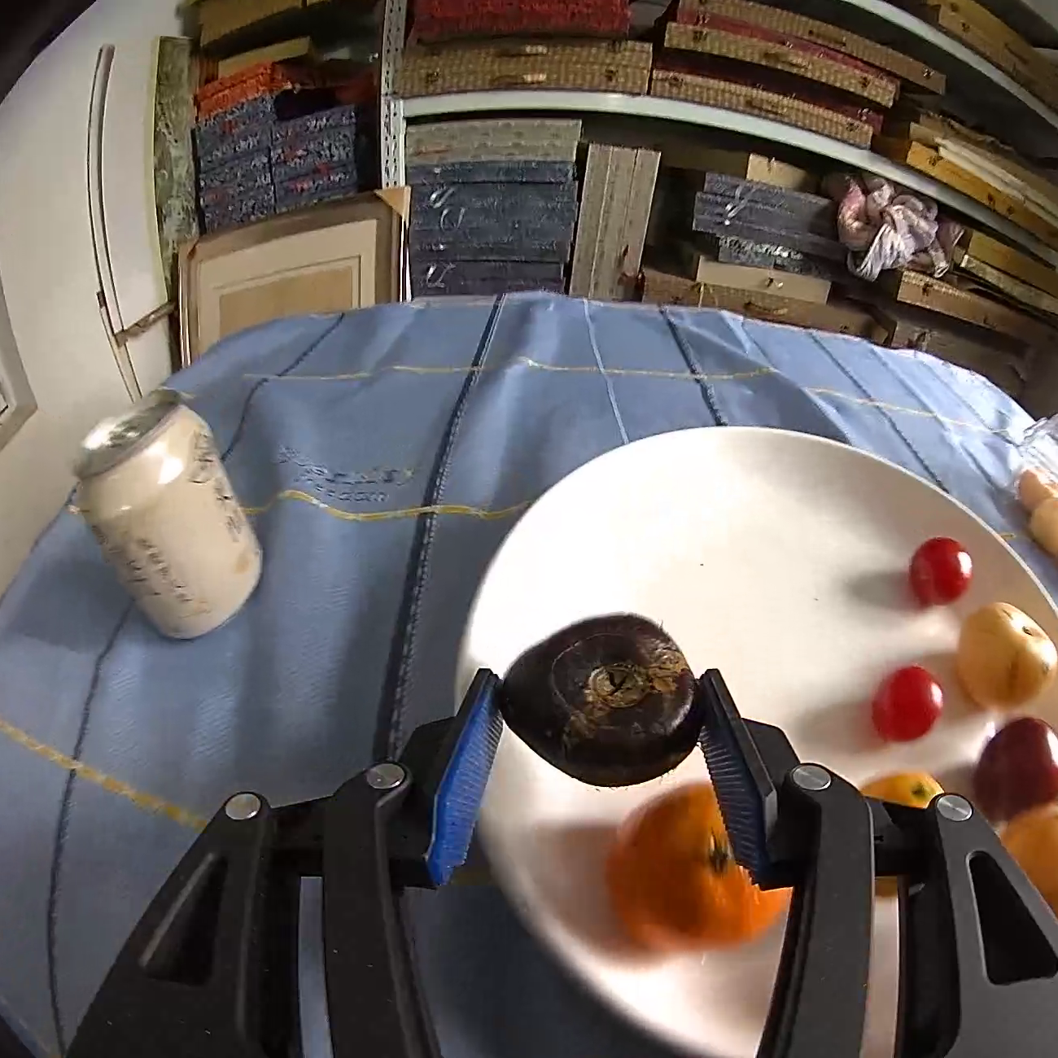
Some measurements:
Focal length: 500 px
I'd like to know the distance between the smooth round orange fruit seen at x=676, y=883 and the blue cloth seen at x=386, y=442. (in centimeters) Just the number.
26
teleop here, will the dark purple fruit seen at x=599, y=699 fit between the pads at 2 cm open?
No
